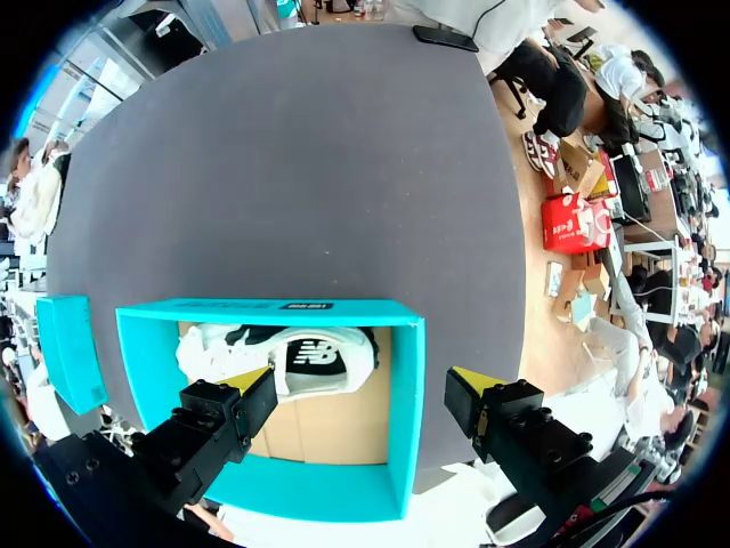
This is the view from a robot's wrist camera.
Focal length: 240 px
> Give me the range from the camera to the surface at (381, 191).
about 33.4cm
> I'm checking: the surface at (451, 127) further than 80cm from the camera?
no
> From the camera's point of view, which is nearer: the surface at (398, 376) or the surface at (504, 309)?
the surface at (398, 376)
> Give me the depth of the surface at (400, 110).
about 33.3cm
> What depth does the camera see the surface at (366, 156) at?
about 33.3cm
